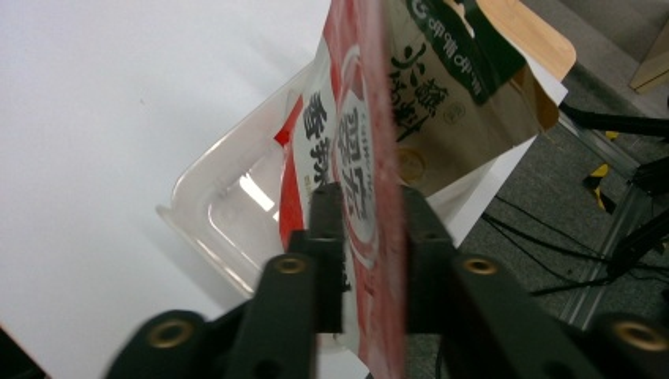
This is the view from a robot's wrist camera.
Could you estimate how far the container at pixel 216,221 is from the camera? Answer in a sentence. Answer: The container at pixel 216,221 sits 264 millimeters from the camera.
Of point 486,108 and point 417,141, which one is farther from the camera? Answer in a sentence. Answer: For point 417,141 versus point 486,108, the deeper object is point 417,141.
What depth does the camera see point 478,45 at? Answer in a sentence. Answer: In this image, the depth of point 478,45 is roughly 158 millimeters.
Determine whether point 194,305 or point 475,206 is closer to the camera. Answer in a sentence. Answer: The nearer to the camera, of point 194,305 and point 475,206, is point 194,305.
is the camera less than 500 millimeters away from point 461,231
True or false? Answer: true
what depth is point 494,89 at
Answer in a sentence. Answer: The estimated depth of point 494,89 from the camera is 163 millimeters.
